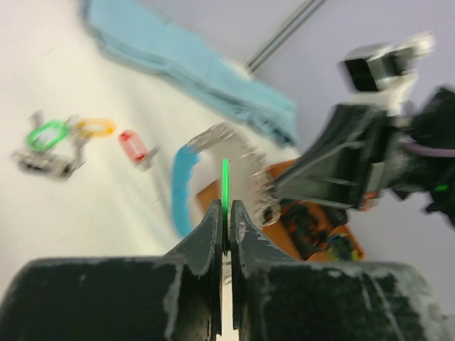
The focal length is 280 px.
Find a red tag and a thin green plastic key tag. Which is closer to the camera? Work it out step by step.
Red tag: at (131, 143), depth ≈ 38.2 cm
Thin green plastic key tag: at (47, 135), depth ≈ 30.3 cm
Compare the depths: 30.3 < 38.2
Closer to the camera: thin green plastic key tag
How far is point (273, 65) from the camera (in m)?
0.874
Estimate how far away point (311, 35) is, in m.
0.794
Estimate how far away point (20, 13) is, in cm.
36.9
